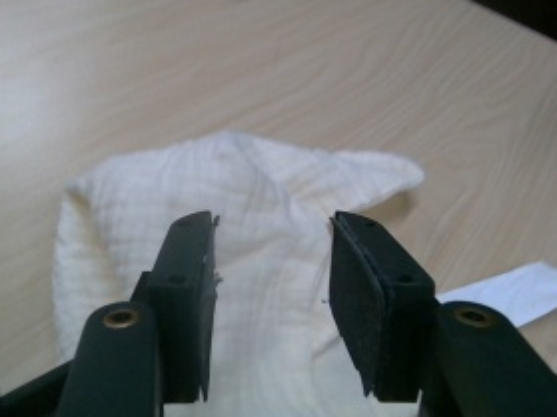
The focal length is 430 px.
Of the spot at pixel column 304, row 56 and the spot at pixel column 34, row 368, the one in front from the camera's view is the spot at pixel column 34, row 368.
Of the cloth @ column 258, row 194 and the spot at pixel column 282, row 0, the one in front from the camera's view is the cloth @ column 258, row 194.
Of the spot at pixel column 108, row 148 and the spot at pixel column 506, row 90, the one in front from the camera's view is the spot at pixel column 108, row 148.
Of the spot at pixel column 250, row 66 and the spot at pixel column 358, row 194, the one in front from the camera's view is the spot at pixel column 358, row 194.
